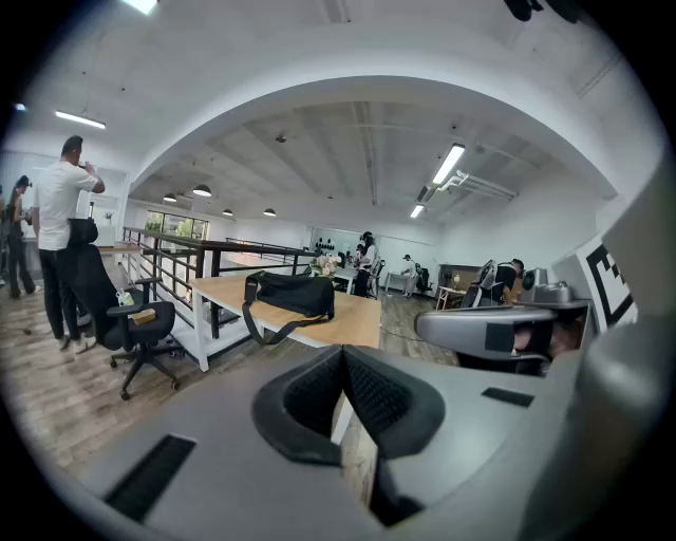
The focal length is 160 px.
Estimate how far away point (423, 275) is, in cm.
551.4
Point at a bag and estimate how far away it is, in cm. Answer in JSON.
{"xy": [306, 296], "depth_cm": 75.6}
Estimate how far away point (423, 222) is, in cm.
569.6
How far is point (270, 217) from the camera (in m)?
6.627
